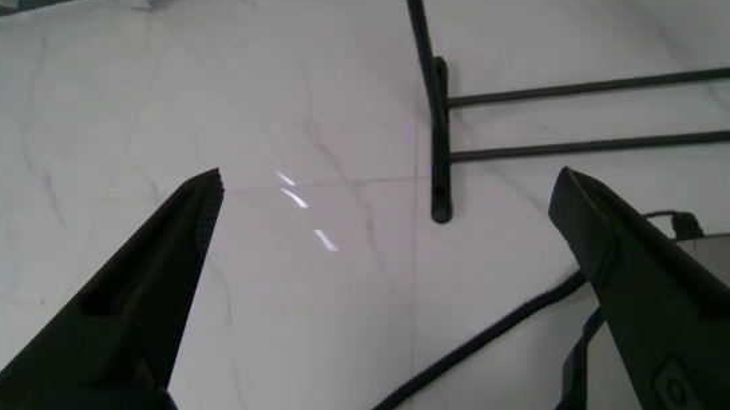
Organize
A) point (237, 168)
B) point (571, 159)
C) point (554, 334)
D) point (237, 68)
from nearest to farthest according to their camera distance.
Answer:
1. point (554, 334)
2. point (571, 159)
3. point (237, 168)
4. point (237, 68)

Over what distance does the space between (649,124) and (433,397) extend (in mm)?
642

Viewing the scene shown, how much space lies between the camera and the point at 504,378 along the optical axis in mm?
705

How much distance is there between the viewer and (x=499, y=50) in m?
1.003

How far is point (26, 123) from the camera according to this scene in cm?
132.2

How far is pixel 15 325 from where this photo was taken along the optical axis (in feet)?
3.232

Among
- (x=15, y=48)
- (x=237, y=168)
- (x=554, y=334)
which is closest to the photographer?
(x=554, y=334)

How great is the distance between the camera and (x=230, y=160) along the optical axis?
3.440ft

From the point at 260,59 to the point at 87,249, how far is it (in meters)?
0.656

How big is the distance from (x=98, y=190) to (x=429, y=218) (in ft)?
2.842

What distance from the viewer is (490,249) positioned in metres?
0.803

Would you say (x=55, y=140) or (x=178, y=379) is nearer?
(x=178, y=379)

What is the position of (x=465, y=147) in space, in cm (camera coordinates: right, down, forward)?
(20.8, -12.0, 90.9)

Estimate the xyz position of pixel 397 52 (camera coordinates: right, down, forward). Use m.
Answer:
(0.081, -0.379, 1.078)

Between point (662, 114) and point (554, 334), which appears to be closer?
point (554, 334)

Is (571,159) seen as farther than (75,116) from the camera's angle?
No

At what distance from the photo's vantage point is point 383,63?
1073mm

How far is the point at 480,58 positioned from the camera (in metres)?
1.006

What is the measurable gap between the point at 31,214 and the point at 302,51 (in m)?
0.850

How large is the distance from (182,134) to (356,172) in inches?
20.16

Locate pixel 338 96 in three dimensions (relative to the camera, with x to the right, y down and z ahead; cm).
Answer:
(-6.4, -26.5, 106.1)

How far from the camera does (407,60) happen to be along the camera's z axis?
1.058 m

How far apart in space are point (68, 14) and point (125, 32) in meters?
0.346
